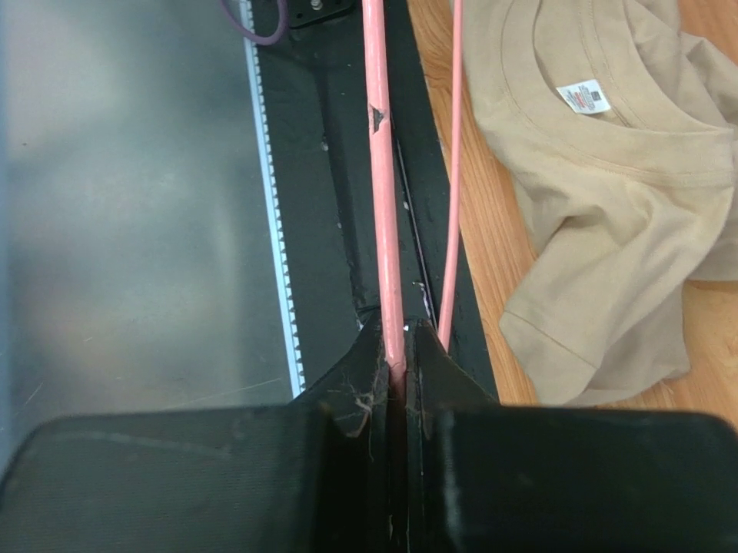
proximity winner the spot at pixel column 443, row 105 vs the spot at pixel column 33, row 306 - the spot at pixel column 443, row 105
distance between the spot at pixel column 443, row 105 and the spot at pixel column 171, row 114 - 11.1 inches
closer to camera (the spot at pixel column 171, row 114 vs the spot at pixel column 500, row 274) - the spot at pixel column 500, row 274
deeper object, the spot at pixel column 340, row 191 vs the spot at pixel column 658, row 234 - the spot at pixel column 340, row 191
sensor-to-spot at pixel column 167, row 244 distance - 19.4 inches
